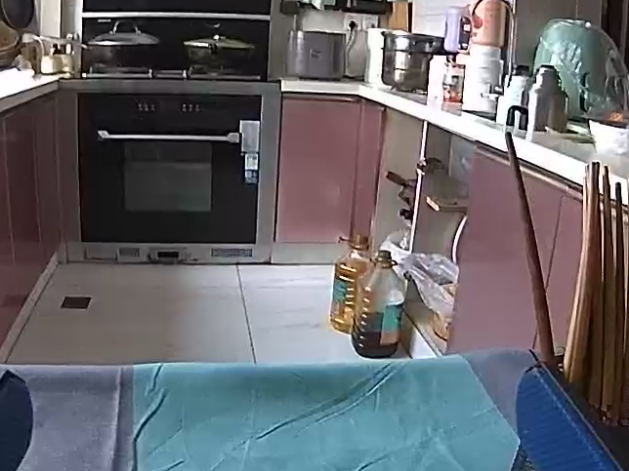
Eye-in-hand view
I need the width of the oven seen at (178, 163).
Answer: Around 0.81 meters
